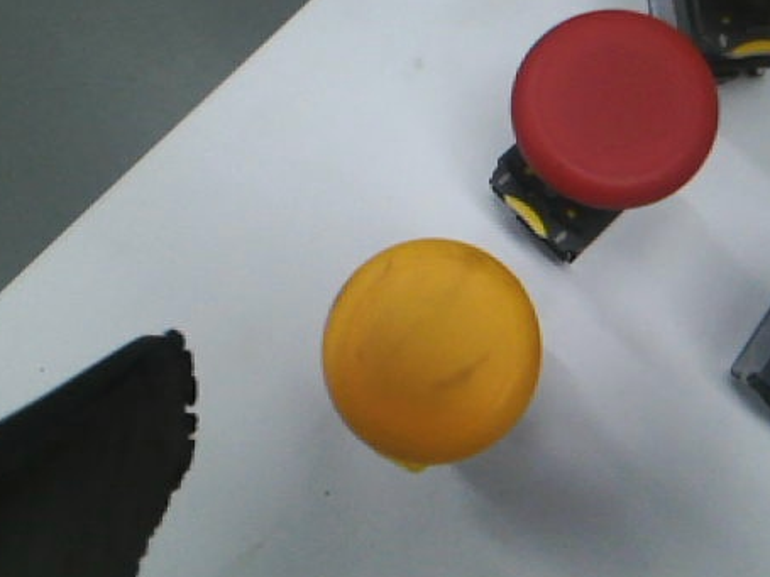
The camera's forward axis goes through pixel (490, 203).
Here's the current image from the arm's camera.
Give the red button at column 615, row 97's location relative to the fingertip point as (x, y, z) in cm; axes follow the camera with x right, y down, z forward. -> (2.3, -5.2, 3.5)
